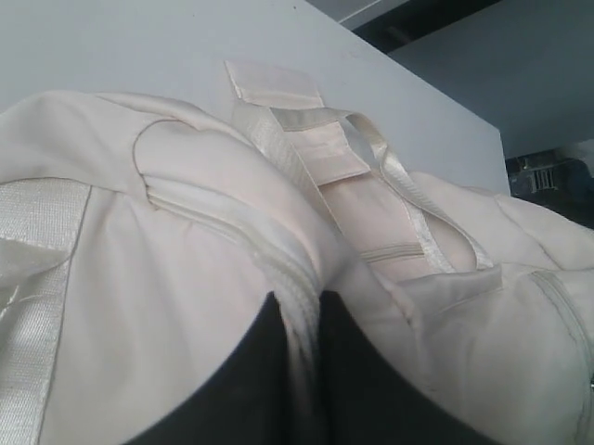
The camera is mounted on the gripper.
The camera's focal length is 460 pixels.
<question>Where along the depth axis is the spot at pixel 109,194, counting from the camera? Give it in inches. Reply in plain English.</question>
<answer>Looking through the camera, the spot at pixel 109,194 is about 9.3 inches away.</answer>
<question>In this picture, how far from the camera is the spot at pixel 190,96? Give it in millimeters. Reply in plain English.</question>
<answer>The estimated depth of the spot at pixel 190,96 from the camera is 338 millimeters.</answer>
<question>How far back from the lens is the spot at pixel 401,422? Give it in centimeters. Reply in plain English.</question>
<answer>In camera coordinates, the spot at pixel 401,422 has a depth of 6.4 centimeters.</answer>
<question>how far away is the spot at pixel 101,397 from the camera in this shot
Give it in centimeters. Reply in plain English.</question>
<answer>The distance from the camera to the spot at pixel 101,397 is 20.2 centimeters.</answer>
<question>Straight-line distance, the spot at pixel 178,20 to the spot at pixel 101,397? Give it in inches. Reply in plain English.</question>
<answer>Between the spot at pixel 178,20 and the spot at pixel 101,397, the distance is 10.5 inches.</answer>
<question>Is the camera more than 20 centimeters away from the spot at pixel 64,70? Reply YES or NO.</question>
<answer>YES.</answer>
